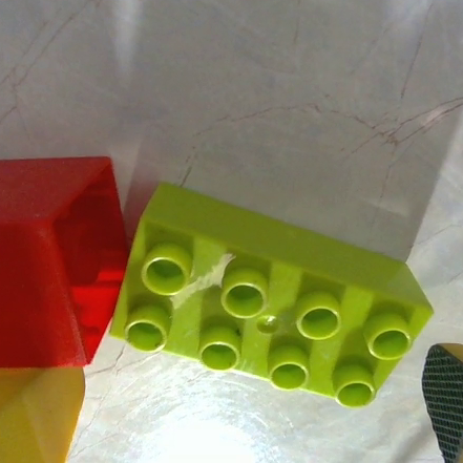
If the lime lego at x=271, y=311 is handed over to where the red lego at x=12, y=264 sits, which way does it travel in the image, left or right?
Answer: left
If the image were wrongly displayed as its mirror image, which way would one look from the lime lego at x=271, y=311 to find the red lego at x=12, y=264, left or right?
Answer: right
